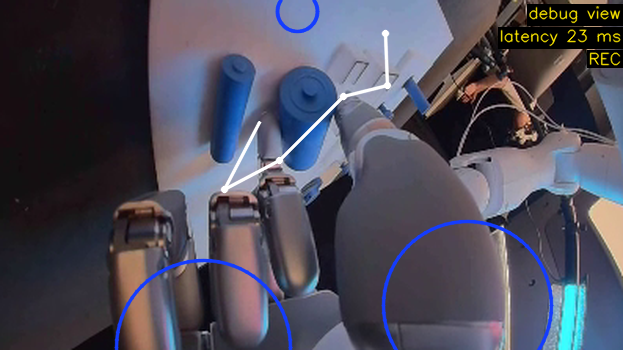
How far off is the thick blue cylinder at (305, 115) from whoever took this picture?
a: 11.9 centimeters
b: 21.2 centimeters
a

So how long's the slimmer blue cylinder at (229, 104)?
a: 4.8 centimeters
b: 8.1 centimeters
a

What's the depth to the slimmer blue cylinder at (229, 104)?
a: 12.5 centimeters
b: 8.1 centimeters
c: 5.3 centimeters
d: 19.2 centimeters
b

